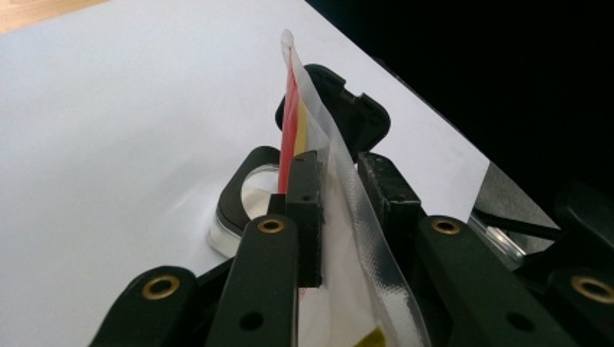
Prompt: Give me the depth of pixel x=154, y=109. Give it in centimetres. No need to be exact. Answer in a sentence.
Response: Looking through the camera, pixel x=154, y=109 is about 32 centimeters away.

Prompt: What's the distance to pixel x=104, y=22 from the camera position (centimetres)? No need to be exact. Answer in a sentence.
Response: In camera coordinates, pixel x=104, y=22 has a depth of 34 centimeters.

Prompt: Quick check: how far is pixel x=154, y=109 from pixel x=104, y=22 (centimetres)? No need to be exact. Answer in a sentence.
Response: The direct distance between pixel x=154, y=109 and pixel x=104, y=22 works out to 12 centimeters.

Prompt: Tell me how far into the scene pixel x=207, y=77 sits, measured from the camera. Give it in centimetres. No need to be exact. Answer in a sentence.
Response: From the viewpoint of this photo, pixel x=207, y=77 is 36 centimeters away.

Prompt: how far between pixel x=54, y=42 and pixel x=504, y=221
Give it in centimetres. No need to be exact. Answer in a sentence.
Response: The segment joining pixel x=54, y=42 and pixel x=504, y=221 has a length of 154 centimeters.

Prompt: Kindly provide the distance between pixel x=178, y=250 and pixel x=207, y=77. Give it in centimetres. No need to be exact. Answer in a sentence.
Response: The Euclidean distance from pixel x=178, y=250 to pixel x=207, y=77 measures 20 centimeters.

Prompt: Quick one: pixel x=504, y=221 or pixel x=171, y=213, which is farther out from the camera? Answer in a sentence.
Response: Depth comparison of pixel x=171, y=213 and pixel x=504, y=221: the farther is pixel x=504, y=221.

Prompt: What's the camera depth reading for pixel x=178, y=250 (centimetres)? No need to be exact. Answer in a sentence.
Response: The depth of pixel x=178, y=250 is 27 centimeters.

